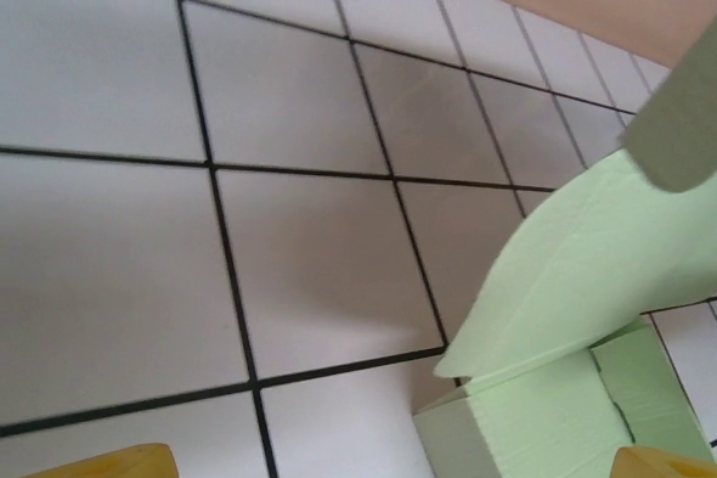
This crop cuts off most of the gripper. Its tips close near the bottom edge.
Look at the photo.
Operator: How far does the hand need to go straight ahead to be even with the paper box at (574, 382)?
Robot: ~0.162 meters.
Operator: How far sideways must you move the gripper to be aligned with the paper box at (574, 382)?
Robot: Right by 0.108 meters.
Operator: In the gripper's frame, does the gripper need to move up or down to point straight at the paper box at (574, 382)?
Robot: Down.
